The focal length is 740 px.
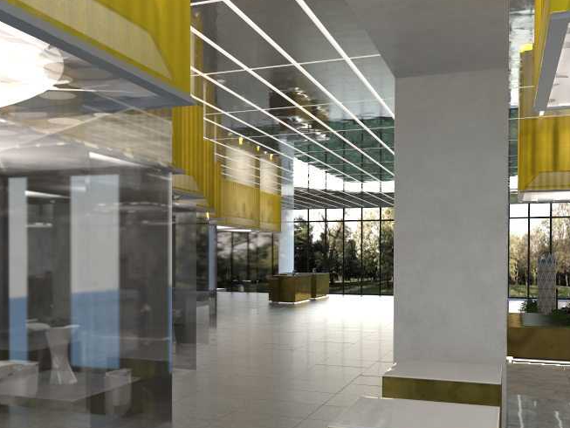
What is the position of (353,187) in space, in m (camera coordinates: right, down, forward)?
(3.14, -1.23, 37.13)

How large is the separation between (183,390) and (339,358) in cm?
611

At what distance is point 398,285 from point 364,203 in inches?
1414

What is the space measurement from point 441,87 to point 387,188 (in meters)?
25.7

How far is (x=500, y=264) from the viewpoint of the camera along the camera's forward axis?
11840 mm

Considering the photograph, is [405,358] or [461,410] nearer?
[461,410]

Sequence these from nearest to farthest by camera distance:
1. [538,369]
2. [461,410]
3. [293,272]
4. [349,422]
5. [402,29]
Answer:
[349,422] → [461,410] → [402,29] → [538,369] → [293,272]

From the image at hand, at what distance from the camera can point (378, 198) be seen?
44.5m

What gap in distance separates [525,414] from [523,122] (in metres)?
8.78

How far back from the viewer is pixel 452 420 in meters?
6.67

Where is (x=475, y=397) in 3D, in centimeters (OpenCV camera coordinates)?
(211, 210, 886)

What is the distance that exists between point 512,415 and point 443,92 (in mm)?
5302

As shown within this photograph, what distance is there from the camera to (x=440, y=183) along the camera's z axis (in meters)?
12.1

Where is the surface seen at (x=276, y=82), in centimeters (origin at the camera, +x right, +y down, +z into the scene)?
(-20, -251, 1473)

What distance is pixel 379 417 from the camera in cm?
666

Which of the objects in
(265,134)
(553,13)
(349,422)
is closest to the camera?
(553,13)

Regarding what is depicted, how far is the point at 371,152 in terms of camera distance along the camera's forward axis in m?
24.9

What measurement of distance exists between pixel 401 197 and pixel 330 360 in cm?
757

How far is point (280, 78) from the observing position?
1438cm

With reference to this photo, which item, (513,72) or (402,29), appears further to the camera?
(513,72)

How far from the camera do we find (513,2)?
421 inches

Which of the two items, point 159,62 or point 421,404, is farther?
point 421,404

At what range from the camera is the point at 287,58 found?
13052mm
